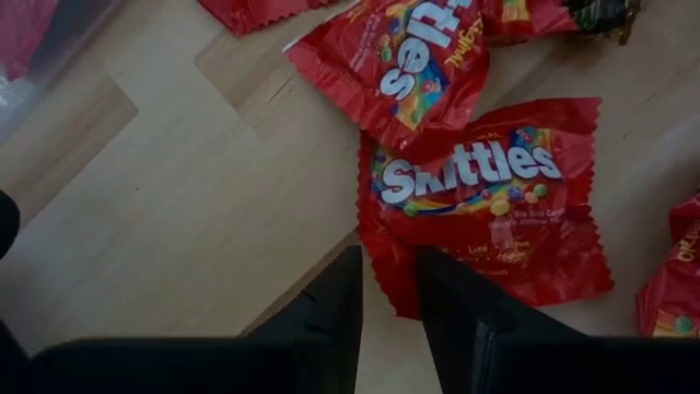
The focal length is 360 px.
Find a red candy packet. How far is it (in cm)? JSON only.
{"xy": [499, 209], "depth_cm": 9.8}
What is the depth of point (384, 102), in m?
0.099
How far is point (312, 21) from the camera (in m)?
0.132
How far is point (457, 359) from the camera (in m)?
0.071
